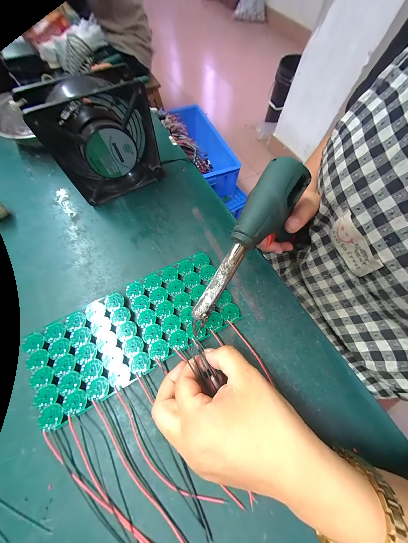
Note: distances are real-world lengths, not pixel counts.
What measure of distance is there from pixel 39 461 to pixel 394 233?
35.5 cm

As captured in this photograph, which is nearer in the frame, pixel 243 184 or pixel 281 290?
pixel 281 290

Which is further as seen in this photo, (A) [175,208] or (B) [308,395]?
(A) [175,208]

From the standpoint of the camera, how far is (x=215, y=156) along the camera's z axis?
954 millimetres

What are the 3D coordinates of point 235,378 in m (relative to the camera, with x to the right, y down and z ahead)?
(0.024, 0.082, 0.142)

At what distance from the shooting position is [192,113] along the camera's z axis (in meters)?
0.917

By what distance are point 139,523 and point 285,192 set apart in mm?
298

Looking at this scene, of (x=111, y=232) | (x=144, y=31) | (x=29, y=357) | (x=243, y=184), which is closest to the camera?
(x=29, y=357)

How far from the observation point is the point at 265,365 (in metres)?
0.197

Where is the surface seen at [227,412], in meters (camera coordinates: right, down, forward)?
(0.016, 0.095, 0.124)

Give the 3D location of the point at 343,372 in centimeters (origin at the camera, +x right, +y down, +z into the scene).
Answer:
(14.9, 10.8, 19.6)

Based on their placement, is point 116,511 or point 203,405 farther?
point 116,511

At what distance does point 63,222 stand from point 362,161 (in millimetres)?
354

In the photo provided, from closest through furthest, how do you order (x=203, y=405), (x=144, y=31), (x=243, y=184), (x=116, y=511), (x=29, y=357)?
(x=203, y=405) < (x=116, y=511) < (x=29, y=357) < (x=144, y=31) < (x=243, y=184)

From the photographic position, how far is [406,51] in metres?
0.149

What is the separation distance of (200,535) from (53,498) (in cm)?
12.4

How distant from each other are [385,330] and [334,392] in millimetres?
80

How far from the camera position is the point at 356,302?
0.200m

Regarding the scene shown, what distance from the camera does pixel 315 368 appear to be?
19.7cm

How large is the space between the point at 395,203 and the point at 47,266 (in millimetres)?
360

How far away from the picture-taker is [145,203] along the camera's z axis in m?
0.277

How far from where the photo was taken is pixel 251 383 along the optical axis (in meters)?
0.136

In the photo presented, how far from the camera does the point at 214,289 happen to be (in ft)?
0.566
